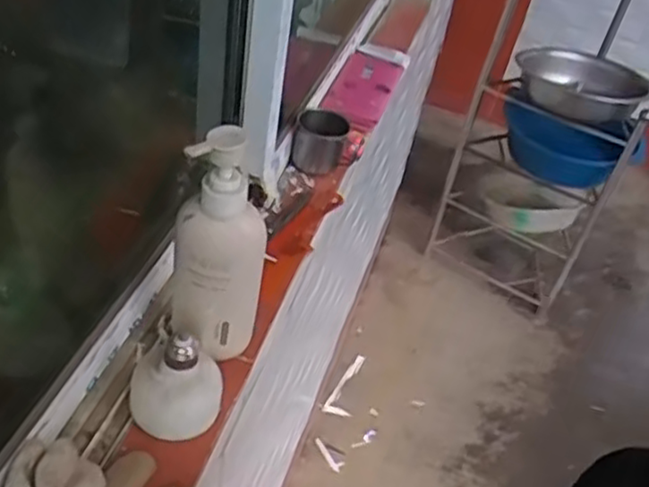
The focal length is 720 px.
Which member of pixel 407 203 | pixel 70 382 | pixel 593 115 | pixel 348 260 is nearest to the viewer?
pixel 70 382

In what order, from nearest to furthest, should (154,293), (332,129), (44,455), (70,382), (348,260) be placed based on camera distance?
1. (44,455)
2. (70,382)
3. (154,293)
4. (332,129)
5. (348,260)

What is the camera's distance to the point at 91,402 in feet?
2.015

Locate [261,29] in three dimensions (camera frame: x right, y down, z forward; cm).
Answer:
(-6.6, -22.5, 74.9)

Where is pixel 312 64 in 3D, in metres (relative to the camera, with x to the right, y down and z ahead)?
(-0.018, -0.272, 1.087)

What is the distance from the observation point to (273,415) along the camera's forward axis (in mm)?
1401

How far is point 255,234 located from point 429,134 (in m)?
2.172

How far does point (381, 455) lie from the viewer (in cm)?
175.6

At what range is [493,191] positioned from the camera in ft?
6.647

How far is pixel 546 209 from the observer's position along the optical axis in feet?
6.496

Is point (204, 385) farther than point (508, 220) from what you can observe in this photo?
No

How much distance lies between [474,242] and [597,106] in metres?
0.572

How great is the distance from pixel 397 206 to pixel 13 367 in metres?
1.787

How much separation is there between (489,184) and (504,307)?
35.6 cm

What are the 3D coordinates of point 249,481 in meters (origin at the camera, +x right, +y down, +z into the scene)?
(-0.144, 0.454, 1.365)

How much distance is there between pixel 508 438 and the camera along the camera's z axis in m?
1.829

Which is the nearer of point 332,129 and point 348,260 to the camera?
point 332,129

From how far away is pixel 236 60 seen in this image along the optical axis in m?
0.782

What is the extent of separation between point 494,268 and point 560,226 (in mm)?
244

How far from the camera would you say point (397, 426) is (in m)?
1.806

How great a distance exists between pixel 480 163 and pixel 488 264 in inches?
12.55

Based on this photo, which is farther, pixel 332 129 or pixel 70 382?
pixel 332 129

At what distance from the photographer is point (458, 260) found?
215.8 cm
